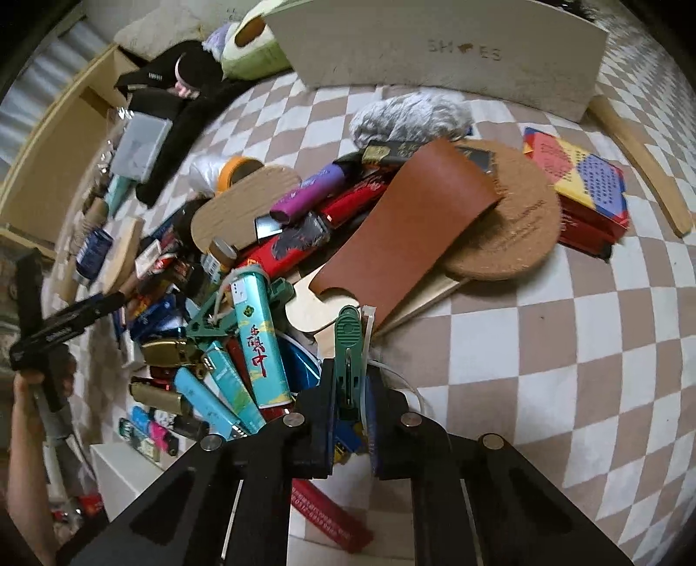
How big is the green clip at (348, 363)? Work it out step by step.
True span ≈ 5.1 cm
Edge pixels: (348, 305), (348, 419)
Span in pixels = 419 − 305 = 114 px
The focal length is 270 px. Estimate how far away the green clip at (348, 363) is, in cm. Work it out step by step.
Depth = focal length × true span ÷ span in pixels = 270 × 5.1 ÷ 114 = 12.1 cm
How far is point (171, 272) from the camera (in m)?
0.199
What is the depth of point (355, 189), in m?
0.152
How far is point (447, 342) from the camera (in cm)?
13.5
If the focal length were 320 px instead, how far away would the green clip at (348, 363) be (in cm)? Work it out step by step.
Depth = focal length × true span ÷ span in pixels = 320 × 5.1 ÷ 114 = 14.3 cm
